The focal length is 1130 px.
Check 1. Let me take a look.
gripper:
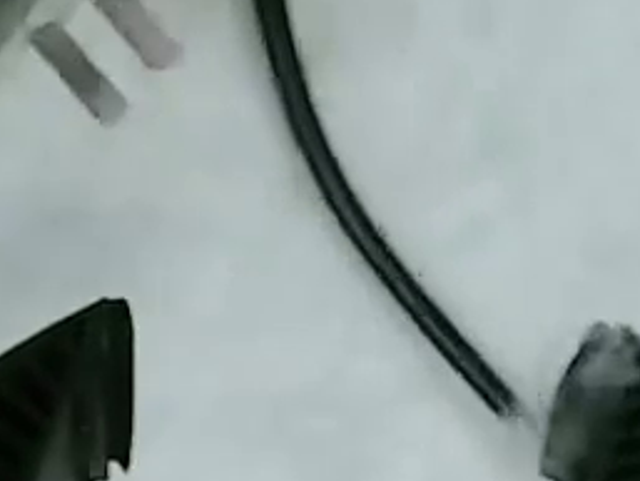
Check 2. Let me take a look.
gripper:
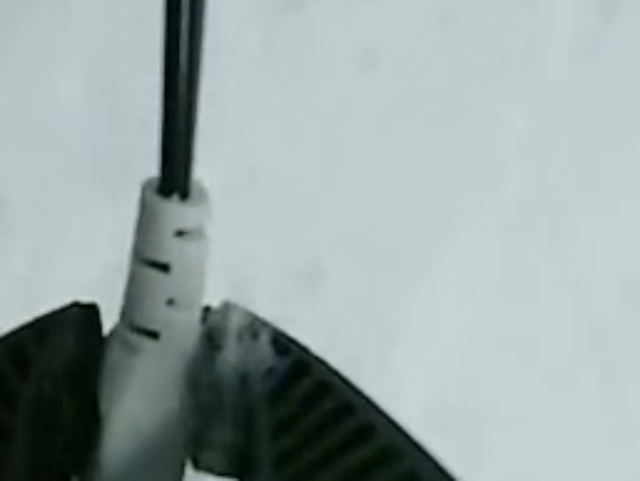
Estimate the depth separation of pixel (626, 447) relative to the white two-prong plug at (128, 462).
15.5 cm
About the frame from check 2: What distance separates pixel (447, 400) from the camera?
26.5 cm
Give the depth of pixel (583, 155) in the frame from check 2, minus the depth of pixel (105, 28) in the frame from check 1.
10.7 cm
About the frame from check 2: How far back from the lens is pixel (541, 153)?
26.9 cm
